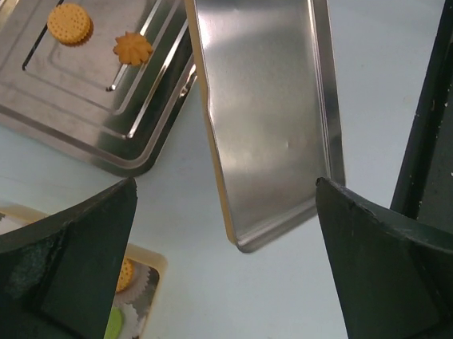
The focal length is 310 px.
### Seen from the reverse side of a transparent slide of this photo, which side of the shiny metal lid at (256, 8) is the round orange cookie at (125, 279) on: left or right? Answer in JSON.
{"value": "right"}

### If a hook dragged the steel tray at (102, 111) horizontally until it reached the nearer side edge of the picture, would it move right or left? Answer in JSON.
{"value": "left"}

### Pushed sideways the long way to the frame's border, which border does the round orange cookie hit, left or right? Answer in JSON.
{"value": "right"}

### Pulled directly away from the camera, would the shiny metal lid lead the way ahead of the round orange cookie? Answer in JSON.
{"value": "no"}

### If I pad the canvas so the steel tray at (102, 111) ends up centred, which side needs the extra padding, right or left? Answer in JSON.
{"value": "left"}

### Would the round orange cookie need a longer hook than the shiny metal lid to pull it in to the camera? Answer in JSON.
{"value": "yes"}

